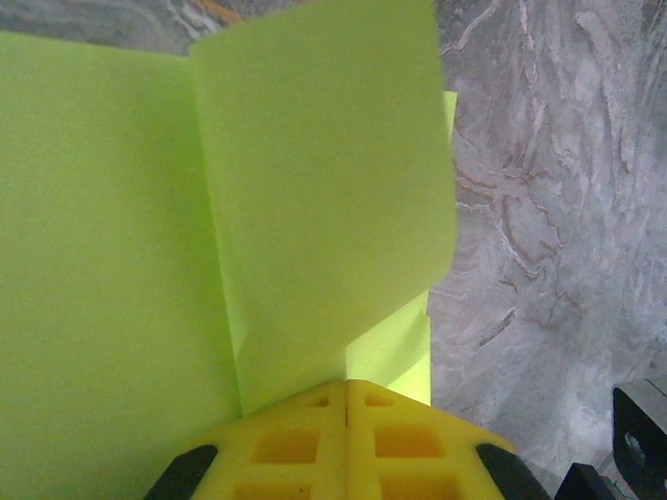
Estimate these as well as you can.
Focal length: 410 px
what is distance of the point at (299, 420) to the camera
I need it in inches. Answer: 2.8 in
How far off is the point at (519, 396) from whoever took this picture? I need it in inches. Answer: 7.2 in
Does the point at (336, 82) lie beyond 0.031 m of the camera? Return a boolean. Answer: true
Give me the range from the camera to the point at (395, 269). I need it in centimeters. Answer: 9.0 cm
